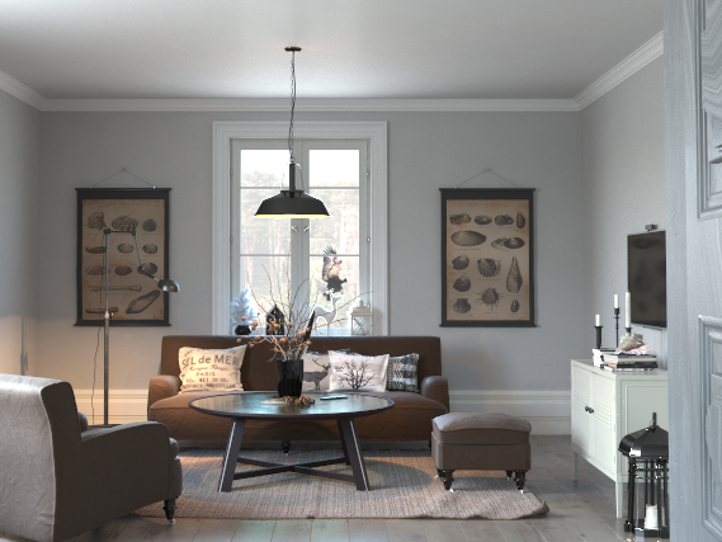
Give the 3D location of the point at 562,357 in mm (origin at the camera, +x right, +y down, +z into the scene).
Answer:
(1641, 706, 9251)

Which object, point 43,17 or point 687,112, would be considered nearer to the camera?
point 687,112

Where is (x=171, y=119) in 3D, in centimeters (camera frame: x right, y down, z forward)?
(-155, -124, 920)

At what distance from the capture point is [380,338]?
28.4 feet

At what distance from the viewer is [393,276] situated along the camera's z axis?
30.3ft

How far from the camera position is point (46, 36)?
672cm

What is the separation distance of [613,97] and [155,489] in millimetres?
4480

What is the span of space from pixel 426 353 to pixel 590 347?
1366mm

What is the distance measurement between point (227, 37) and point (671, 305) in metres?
5.01

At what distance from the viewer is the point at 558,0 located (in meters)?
5.92

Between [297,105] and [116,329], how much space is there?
2.36 meters

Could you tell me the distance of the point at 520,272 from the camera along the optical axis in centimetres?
921

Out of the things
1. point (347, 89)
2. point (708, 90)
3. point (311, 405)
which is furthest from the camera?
point (347, 89)

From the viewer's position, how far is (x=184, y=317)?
9.19 metres

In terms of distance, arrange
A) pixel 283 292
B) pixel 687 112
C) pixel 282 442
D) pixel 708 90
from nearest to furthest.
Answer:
1. pixel 708 90
2. pixel 687 112
3. pixel 282 442
4. pixel 283 292

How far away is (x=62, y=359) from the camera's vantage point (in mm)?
9169

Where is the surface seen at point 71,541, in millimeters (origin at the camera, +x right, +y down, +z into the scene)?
(-1421, 1328, 5420)

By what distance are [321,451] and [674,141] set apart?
20.5 ft

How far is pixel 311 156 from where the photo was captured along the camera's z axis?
9264 mm

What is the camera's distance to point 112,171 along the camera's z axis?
362 inches

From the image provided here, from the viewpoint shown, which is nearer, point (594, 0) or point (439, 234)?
point (594, 0)

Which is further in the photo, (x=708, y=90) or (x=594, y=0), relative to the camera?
(x=594, y=0)

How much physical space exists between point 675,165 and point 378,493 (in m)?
4.74
